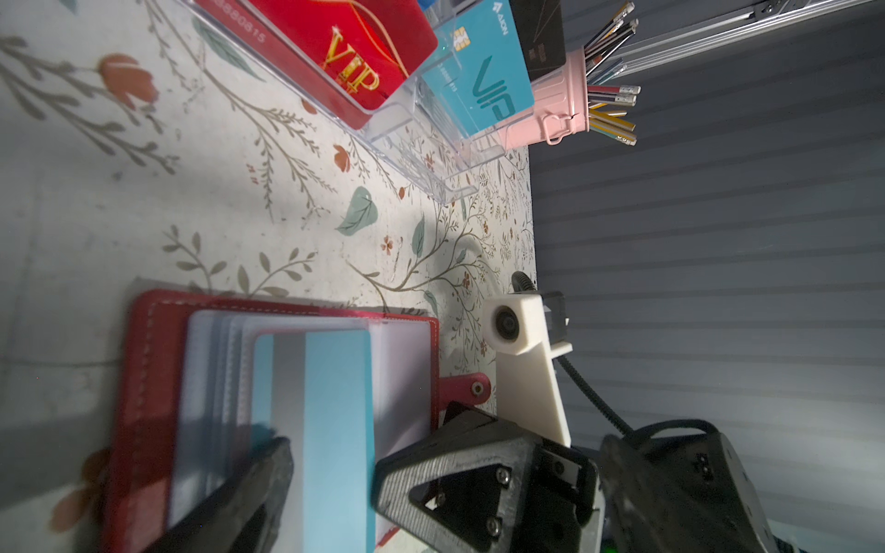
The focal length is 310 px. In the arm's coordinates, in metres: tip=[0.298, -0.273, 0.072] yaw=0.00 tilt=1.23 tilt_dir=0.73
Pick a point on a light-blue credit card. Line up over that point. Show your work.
Light-blue credit card: pixel (336, 408)
Spot straight below the gripper: (323, 439)
Error right in the image ≈ 0.005 m
Error up in the image ≈ 0.009 m
Image right, in the arm's axes = (cos(yaw), sin(yaw)) = (cos(0.00), sin(0.00)) = (1.000, 0.000)
Image up, in the arm's axes = (-sin(yaw), cos(yaw)) = (0.000, 1.000)
Move = error right × image right + error up × image up = 0.005 × (1.000, 0.000) + 0.009 × (0.000, 1.000) = (0.005, 0.009) m
Target = tip + move = (0.298, -0.273) + (0.005, 0.009) = (0.303, -0.264) m
Distance to move = √(0.005² + 0.009²) = 0.010 m
Already lined up (within 0.02 m)? 0.010 < 0.02, so yes
